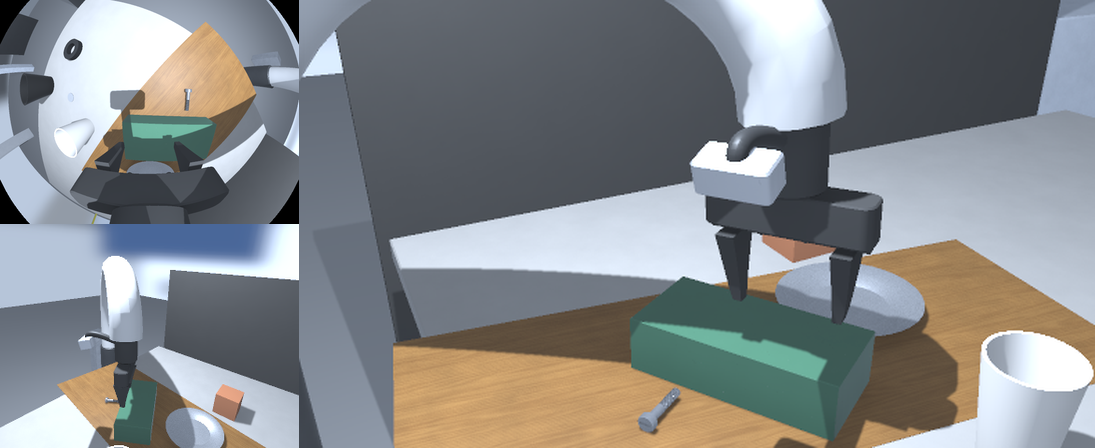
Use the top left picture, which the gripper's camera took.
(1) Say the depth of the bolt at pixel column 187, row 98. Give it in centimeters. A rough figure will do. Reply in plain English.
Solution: Looking through the camera, the bolt at pixel column 187, row 98 is about 21 centimeters away.
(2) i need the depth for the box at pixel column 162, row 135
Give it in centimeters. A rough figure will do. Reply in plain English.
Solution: In this image, the depth of the box at pixel column 162, row 135 is roughly 19 centimeters.
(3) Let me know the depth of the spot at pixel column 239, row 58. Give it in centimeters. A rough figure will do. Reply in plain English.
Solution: Seen from the camera, the spot at pixel column 239, row 58 lies at a depth of 70 centimeters.
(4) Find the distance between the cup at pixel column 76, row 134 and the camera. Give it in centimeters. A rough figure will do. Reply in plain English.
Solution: The cup at pixel column 76, row 134 has a depth from the camera of 17 centimeters.
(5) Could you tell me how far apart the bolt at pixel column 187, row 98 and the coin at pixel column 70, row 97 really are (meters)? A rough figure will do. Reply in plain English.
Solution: The segment joining the bolt at pixel column 187, row 98 and the coin at pixel column 70, row 97 has a length of 0.30 meters.
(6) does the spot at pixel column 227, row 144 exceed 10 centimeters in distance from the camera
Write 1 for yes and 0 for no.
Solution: 1
